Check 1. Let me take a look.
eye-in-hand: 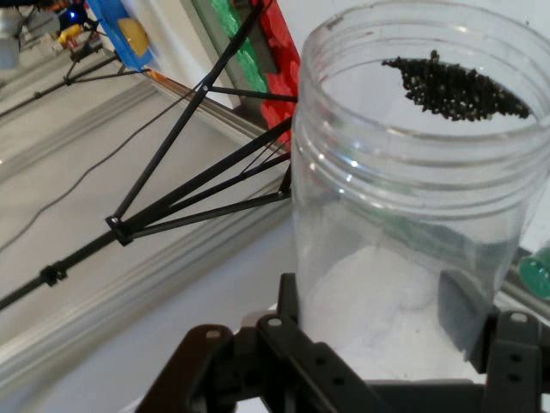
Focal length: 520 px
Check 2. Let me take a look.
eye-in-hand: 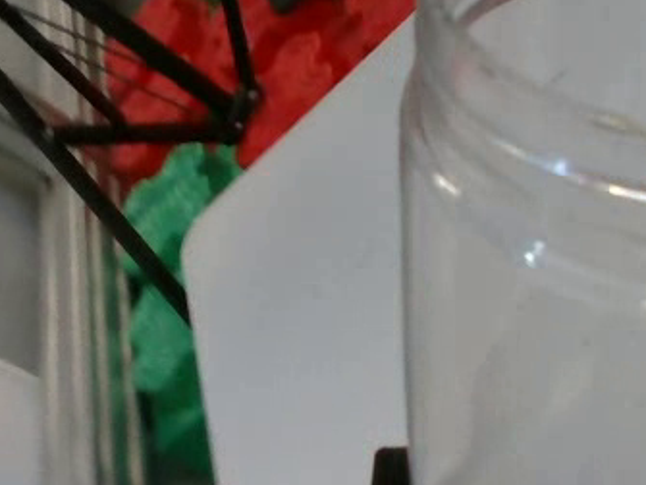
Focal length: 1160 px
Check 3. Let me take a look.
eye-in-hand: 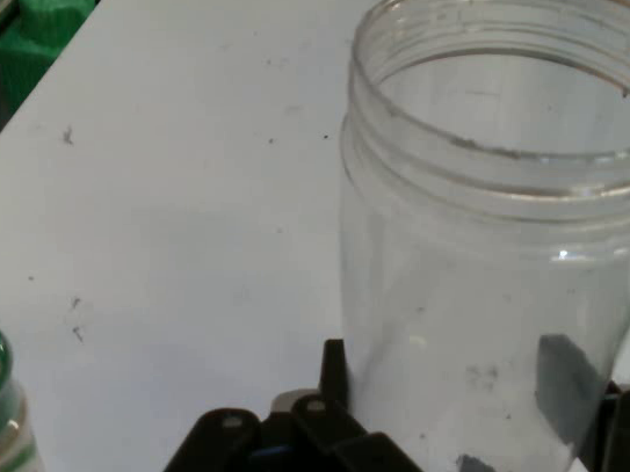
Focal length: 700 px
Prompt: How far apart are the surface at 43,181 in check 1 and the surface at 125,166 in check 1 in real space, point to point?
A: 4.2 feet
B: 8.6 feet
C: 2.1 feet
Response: C

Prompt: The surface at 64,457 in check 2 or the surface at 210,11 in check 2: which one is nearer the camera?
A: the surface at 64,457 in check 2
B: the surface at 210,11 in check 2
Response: A

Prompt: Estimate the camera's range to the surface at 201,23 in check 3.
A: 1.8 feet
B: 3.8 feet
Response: A

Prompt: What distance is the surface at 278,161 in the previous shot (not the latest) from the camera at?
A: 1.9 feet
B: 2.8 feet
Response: B

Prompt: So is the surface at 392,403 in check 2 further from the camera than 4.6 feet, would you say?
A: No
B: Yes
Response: A

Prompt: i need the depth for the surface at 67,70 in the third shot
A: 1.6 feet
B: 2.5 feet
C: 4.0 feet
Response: A

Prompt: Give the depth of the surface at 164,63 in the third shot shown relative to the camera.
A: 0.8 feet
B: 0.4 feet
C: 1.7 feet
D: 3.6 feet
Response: C

